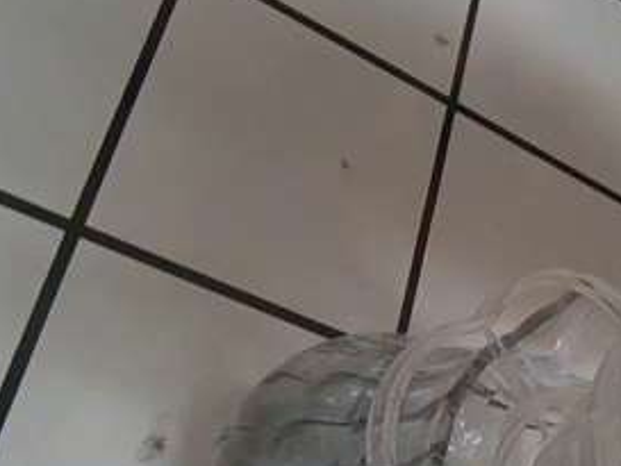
**Compute the norm of the vector from the surface at (501, 37) to the surface at (353, 408). Answer in mm. Format: JSON**
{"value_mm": 190}

**Where along the depth axis is the surface at (235, 103), counting from the camera? Answer in mm. Format: JSON**
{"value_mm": 284}

**What's the depth of the surface at (353, 408) in this frame? Answer in mm. Format: JSON**
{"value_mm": 208}

**Guess how far the surface at (299, 212) is from the lens. Answer in mm. Format: JSON**
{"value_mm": 280}

**Length of the straight line joining the surface at (235, 103) and the surface at (44, 28)? Answer in mm. Format: JSON**
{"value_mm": 56}

**Figure out whether the surface at (44, 28) or the surface at (501, 37) is nearer the camera. Format: JSON**
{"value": "surface at (44, 28)"}

**i need the depth for the surface at (253, 371)
Answer in mm. Format: JSON**
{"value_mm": 255}

**What's the distance from my viewpoint to the surface at (319, 344)? Answer in mm. Format: JSON**
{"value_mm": 245}

